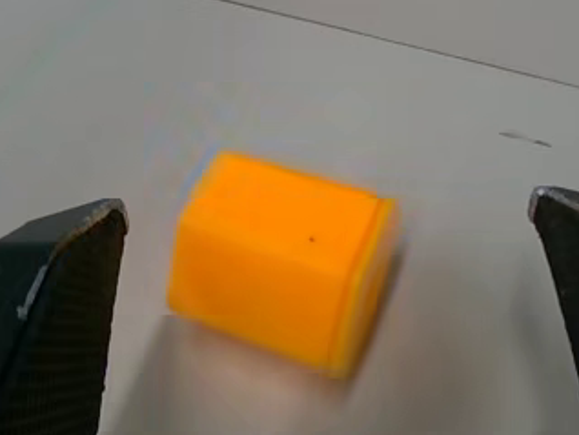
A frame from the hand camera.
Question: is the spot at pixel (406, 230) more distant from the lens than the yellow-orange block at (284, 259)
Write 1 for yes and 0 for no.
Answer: 1

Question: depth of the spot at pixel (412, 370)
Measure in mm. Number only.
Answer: 120

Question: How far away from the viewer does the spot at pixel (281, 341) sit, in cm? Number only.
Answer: 11.1

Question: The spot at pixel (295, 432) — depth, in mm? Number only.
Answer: 114

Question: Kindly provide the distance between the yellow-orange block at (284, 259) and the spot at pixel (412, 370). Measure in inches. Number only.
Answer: 1.3

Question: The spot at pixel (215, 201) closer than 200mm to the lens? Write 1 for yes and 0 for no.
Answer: 1

